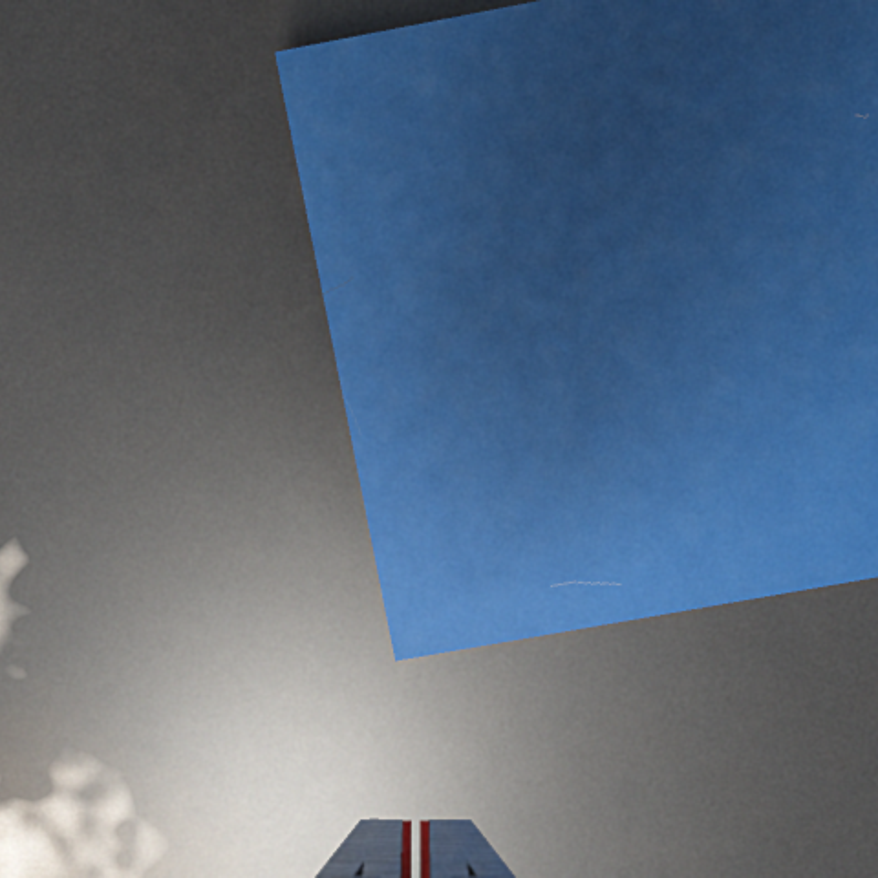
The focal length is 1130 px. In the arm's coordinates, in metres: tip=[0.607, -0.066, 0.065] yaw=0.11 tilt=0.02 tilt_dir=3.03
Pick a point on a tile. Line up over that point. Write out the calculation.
Tile: pixel (641, 306)
Where the gripper would land: (421, 668)
Error right in the image: about 0.030 m
Error up in the image: about 0.055 m
Image right, in the arm's axes = (cos(yaw), sin(yaw)) = (cos(0.11), sin(0.11)) = (0.994, 0.110)
Image up, in the arm's axes = (-sin(yaw), cos(yaw)) = (-0.110, 0.994)
Move = error right * image right + error up * image up = 0.030 * (0.994, 0.110) + 0.055 * (-0.110, 0.994) = (0.024, 0.058) m
New position = tip + move = (0.607, -0.066) + (0.024, 0.058) = (0.631, -0.008) m
Length of the move = sqrt(0.024^2 + 0.058^2) = 0.063 m
Lined up already (within 0.02 m)? 0.063 >= 0.02, so no
